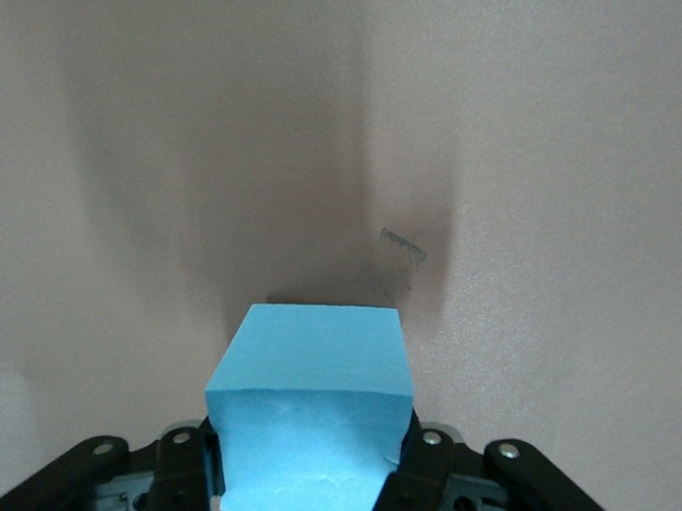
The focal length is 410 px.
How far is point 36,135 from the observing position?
0.16 meters

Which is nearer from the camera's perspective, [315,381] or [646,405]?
[315,381]

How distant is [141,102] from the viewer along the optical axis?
0.15 metres

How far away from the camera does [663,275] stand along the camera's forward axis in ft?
0.50

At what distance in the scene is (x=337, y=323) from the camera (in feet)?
0.50

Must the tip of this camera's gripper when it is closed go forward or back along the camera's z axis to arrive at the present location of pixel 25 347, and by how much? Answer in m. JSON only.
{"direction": "forward", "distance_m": 0.025}

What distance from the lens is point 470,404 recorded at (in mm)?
175

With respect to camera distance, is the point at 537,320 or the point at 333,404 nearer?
the point at 333,404

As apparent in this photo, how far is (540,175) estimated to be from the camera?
14.7cm

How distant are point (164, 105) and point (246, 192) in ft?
0.14

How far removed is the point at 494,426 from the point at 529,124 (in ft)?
0.41

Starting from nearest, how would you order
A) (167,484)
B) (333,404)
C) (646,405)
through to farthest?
(167,484) < (333,404) < (646,405)

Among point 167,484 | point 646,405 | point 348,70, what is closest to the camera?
point 167,484

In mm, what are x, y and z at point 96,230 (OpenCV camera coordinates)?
(-102, -12, 169)

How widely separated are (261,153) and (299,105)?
2.3 centimetres

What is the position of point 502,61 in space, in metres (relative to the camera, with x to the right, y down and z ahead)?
(0.053, -0.067, 0.138)

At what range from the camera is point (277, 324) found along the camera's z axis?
15.1 centimetres

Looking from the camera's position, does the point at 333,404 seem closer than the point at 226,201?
Yes

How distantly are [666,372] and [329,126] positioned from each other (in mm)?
163

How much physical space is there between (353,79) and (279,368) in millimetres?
101

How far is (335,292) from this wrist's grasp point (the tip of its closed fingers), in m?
0.05

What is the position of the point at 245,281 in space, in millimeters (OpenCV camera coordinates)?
(-40, 9, 169)

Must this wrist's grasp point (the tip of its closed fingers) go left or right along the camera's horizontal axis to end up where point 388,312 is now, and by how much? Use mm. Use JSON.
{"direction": "right", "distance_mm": 27}

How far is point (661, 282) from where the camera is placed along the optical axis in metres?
0.15

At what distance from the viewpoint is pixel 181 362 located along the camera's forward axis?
183mm

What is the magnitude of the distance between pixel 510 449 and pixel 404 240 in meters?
0.08

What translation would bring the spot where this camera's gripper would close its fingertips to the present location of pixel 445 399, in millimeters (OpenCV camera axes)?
(54, -3, 11)
